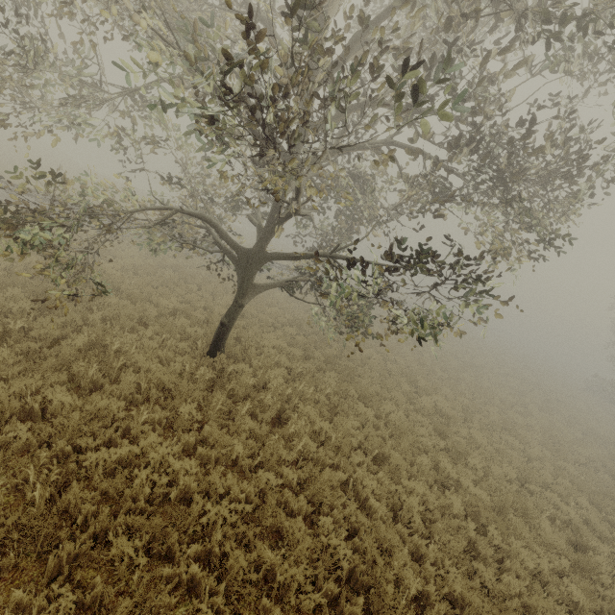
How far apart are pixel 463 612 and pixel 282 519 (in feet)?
11.7

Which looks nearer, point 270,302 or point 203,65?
point 203,65

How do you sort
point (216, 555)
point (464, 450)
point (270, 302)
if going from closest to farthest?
1. point (216, 555)
2. point (464, 450)
3. point (270, 302)

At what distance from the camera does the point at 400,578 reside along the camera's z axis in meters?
5.36

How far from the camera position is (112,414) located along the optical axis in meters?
6.03

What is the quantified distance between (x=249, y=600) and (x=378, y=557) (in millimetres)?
2143

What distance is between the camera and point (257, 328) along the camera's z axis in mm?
12945

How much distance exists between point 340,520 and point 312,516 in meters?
0.55

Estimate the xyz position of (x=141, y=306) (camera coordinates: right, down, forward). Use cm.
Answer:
(-554, -5, 1028)

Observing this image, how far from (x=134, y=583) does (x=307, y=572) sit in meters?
2.40

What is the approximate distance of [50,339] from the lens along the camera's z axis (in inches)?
293

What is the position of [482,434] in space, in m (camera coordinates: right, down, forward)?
(6.60, 4.79, 11.57)

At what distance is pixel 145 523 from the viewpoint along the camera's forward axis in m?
4.54

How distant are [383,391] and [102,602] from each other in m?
10.4

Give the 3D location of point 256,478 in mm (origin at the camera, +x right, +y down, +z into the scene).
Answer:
(-1083, 3592, 6477)

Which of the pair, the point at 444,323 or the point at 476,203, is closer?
the point at 444,323

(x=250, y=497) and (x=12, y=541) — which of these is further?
(x=250, y=497)

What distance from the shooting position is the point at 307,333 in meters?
15.8

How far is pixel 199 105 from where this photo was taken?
5.12 meters

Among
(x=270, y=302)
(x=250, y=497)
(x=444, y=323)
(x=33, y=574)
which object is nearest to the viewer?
(x=33, y=574)

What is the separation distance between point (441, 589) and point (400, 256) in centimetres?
611

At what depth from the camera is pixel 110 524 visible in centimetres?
464

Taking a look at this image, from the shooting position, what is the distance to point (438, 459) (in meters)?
8.91
